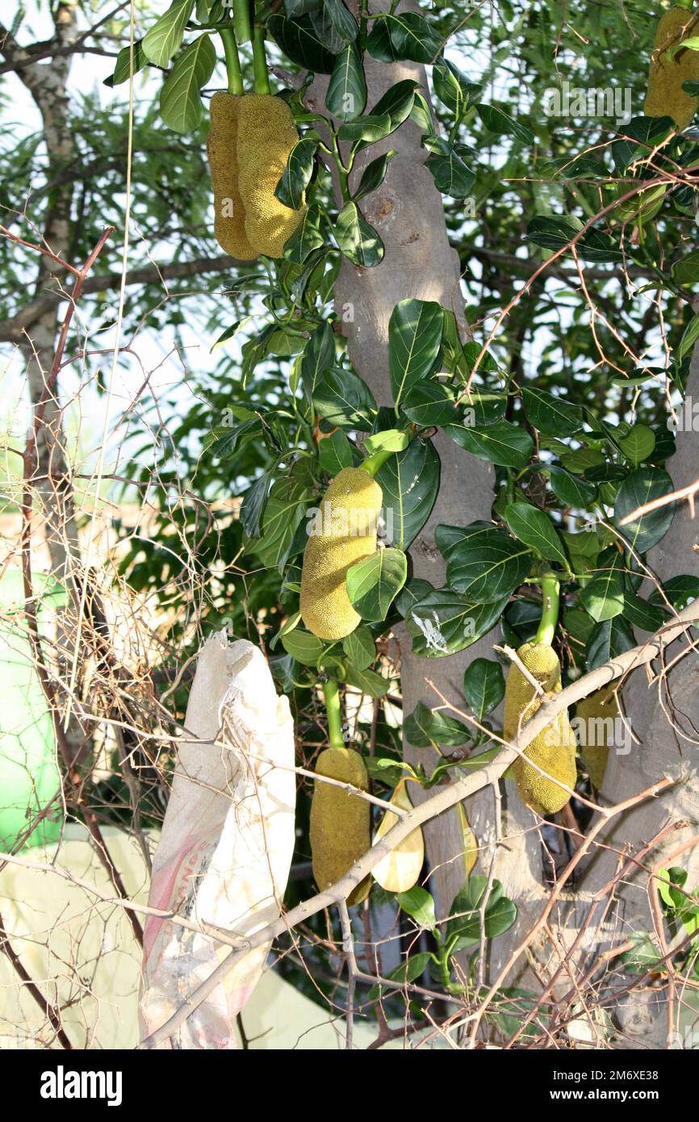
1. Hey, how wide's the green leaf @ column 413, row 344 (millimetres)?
62 millimetres.
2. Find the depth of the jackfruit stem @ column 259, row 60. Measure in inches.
75.2 inches.
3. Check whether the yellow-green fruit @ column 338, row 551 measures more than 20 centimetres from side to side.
No.
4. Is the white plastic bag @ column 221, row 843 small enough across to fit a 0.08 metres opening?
No.
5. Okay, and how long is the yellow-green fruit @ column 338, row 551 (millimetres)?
197 millimetres.
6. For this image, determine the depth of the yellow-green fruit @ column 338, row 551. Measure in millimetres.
1761 millimetres.
